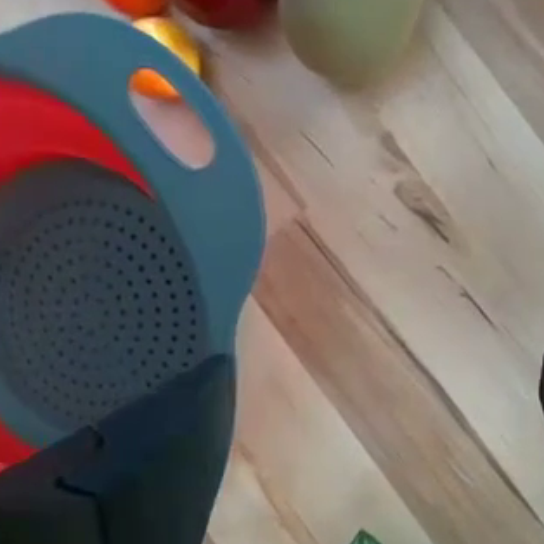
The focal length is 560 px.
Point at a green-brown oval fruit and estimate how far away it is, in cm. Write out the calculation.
Position in the image: (352, 4)
Edges: (283, 24), (414, 24)
Span in the image = 414 - 283 = 131 px
Real span: about 4.5 cm
Depth = focal length * real span / span in the image = 560 * 4.5 / 131 = 19.2 cm
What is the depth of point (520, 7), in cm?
21.3
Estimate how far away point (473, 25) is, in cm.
21.7
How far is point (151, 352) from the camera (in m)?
0.257
